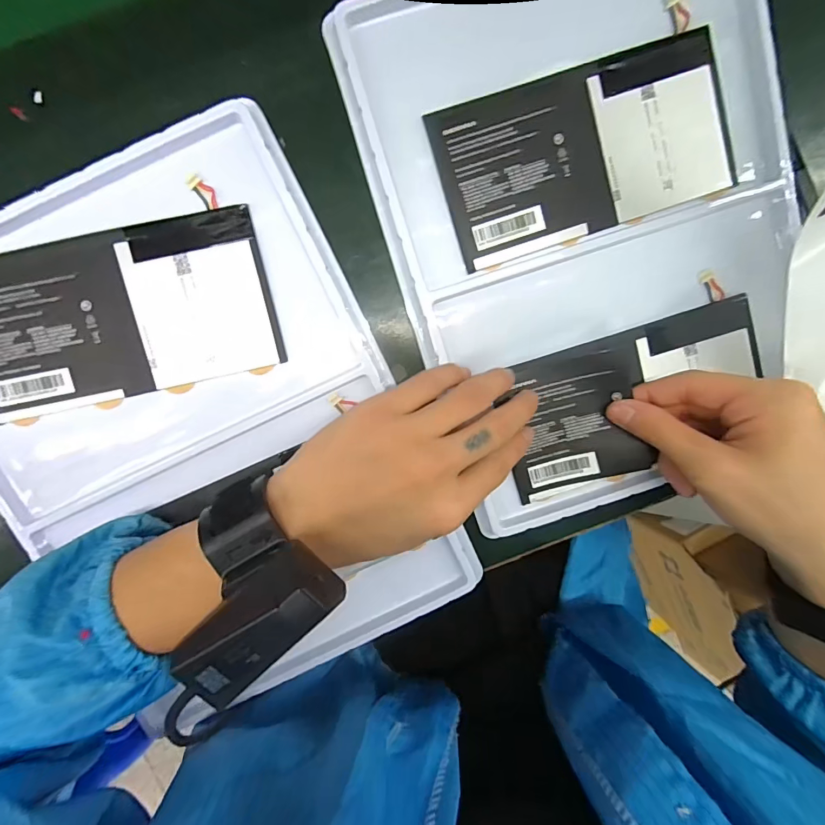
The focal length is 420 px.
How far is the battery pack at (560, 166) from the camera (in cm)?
25.2
